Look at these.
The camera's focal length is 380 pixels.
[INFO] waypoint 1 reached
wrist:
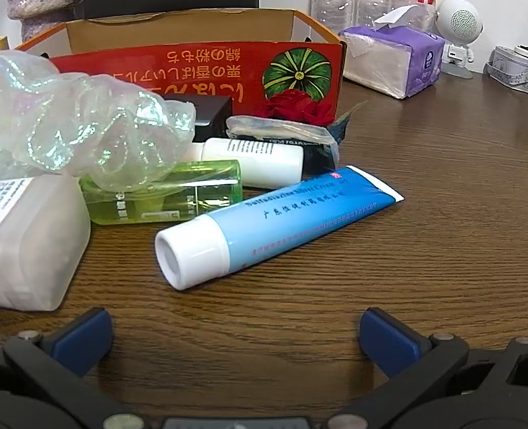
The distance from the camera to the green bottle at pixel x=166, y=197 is 18.6 centimeters.
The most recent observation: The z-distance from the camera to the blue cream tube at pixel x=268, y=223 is 17.5 centimeters.
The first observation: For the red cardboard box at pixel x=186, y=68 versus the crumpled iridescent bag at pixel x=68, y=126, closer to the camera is the crumpled iridescent bag.
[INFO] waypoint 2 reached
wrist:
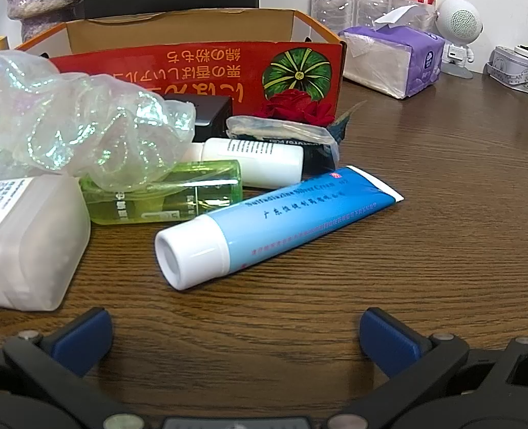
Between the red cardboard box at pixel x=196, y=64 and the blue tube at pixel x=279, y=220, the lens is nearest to the blue tube.
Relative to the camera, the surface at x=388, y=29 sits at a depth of 38.7 centimeters.
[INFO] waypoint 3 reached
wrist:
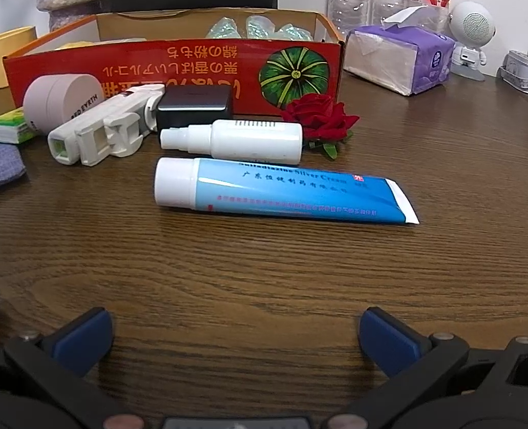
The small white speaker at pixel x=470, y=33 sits 50.1 centimeters from the camera.
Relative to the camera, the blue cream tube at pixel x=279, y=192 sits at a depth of 20.1 centimeters.
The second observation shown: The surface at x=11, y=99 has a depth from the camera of 13.2 centimeters.
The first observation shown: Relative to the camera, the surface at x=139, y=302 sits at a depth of 15.9 centimeters.
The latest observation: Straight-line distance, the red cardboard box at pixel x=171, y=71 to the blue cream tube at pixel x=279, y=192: 17.1 centimeters.
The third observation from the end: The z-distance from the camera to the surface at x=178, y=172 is 18.9 centimeters.
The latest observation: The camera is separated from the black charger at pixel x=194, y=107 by 26.2 centimeters.
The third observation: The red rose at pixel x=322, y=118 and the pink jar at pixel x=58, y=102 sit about 19.6 centimeters from each other.
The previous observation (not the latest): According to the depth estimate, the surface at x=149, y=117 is 16.7 centimeters from the camera.
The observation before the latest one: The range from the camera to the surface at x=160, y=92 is 28.7 centimeters.
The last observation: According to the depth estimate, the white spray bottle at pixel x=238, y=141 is 24.3 centimeters from the camera.
